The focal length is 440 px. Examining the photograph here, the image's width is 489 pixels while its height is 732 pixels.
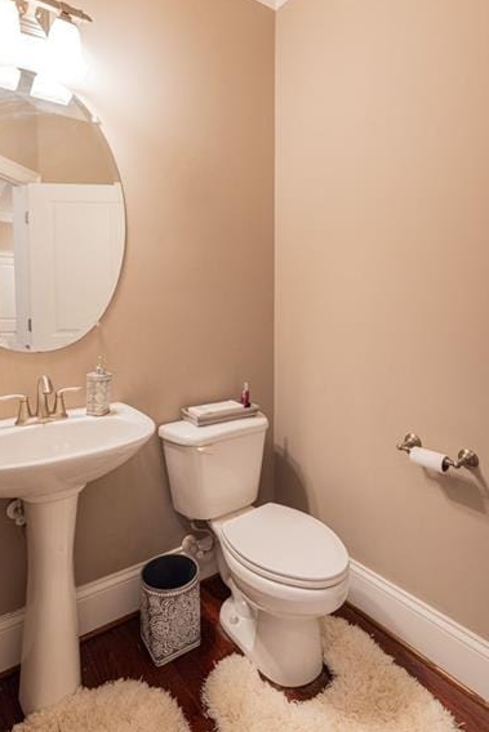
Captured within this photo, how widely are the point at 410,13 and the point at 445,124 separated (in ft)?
1.38

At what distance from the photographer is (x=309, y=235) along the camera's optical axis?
6.05 ft

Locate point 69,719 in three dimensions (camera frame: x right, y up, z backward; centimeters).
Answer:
(-49, -98, -138)

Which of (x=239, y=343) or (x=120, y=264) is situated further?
(x=239, y=343)

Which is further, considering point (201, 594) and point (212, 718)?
point (201, 594)

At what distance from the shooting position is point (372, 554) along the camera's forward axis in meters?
1.74

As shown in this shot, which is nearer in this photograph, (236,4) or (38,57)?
(38,57)

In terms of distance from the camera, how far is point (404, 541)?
63.3 inches

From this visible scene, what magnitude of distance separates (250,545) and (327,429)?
0.60 metres

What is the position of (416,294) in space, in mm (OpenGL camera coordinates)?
(577, 245, -1454)

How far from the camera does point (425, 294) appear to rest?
1.43 metres

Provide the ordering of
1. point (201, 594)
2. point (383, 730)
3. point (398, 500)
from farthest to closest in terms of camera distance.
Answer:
point (201, 594) > point (398, 500) > point (383, 730)

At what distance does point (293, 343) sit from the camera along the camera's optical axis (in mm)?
1991

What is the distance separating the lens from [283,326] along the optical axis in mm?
2035

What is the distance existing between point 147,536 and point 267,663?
62 cm

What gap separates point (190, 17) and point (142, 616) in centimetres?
226

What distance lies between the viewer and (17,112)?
1375 millimetres

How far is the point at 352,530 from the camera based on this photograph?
182cm

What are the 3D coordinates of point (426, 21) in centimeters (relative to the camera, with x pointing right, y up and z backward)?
(58, 111, -130)

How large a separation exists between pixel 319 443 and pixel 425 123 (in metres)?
1.28

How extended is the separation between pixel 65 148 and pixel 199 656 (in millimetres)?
1778

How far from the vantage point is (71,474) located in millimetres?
1216

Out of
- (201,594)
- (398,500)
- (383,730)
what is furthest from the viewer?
(201,594)
